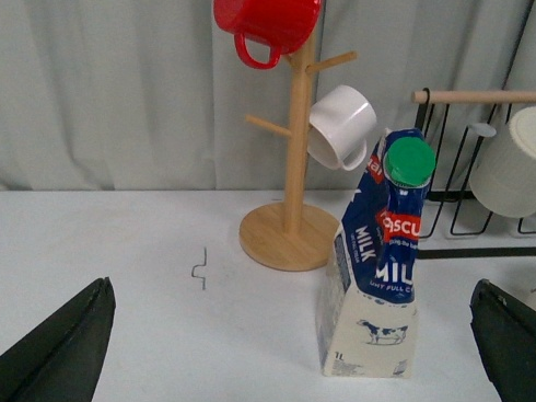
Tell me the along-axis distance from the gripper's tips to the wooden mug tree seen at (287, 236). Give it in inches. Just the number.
13.4

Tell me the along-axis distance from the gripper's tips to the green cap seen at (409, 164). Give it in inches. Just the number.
6.4

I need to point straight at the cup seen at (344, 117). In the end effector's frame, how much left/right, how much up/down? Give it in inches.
right by 3.7, down by 3.6

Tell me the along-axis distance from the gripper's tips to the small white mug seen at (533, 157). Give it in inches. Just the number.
11.3

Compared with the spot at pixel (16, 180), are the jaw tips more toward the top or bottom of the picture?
Bottom

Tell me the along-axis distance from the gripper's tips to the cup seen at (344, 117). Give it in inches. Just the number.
13.8

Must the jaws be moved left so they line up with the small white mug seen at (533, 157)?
No

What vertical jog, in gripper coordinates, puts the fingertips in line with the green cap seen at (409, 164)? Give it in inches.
down by 2.0

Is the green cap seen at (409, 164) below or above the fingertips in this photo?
Above

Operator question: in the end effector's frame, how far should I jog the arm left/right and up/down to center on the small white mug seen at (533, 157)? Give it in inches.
right by 10.2, down by 4.1

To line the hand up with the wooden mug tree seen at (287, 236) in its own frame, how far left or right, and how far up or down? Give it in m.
right by 0.041, down by 0.233

